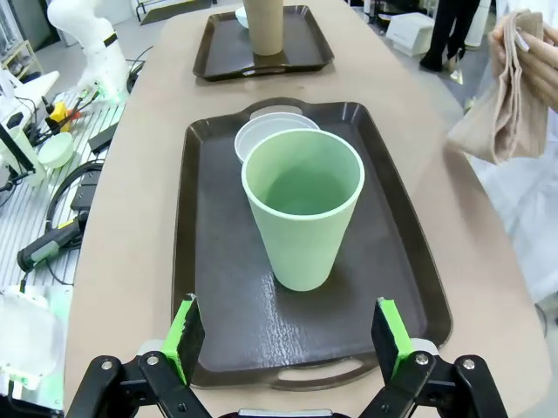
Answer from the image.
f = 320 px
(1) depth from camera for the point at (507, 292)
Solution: About 31.7 cm.
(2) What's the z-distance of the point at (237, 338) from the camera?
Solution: About 31.0 cm.
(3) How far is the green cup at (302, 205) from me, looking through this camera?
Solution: About 30.5 cm.
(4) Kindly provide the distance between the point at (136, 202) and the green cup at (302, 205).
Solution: About 25.9 cm.
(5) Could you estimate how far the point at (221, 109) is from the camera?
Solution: About 52.7 cm.
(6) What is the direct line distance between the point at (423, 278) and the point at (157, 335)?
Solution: About 30.4 cm.
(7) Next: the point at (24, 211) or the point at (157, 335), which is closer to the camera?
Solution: The point at (157, 335).
